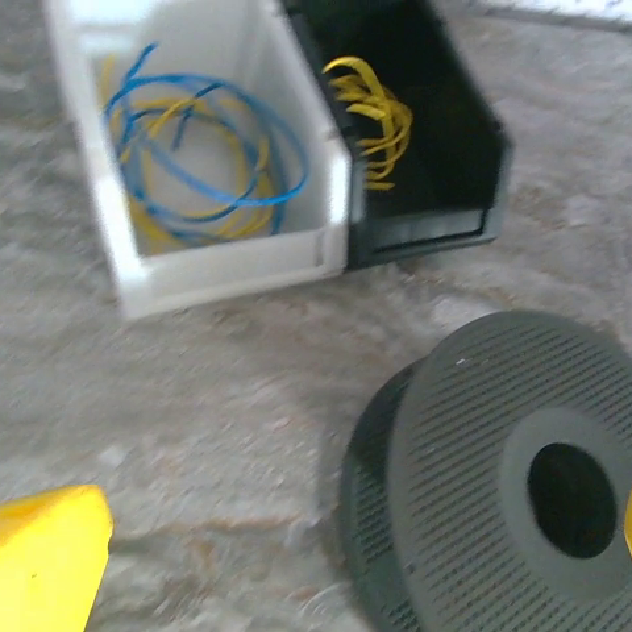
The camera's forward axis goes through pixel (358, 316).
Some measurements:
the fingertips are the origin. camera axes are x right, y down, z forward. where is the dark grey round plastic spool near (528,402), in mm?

(85, 8, 170)

